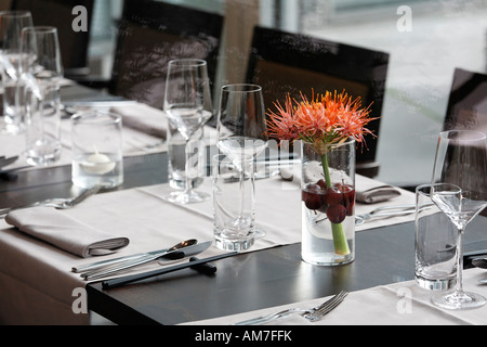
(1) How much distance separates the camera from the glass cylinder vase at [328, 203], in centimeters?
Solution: 178.9 cm
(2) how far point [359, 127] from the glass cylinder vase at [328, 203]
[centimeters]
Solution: 11.5 cm
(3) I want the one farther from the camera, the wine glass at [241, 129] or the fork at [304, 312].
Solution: the wine glass
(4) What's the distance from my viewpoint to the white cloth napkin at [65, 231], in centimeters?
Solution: 190.2 cm
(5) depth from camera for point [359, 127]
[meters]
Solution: 1.770 m
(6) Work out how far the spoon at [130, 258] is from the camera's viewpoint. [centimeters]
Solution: 181.0 cm
